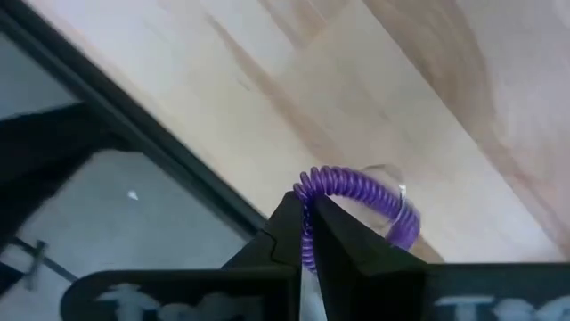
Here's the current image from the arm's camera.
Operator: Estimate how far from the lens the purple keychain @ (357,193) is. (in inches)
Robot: Roughly 4.6 in.
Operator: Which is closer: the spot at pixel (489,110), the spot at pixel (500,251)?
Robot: The spot at pixel (489,110).
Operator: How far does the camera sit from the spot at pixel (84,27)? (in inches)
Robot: Roughly 4.6 in.
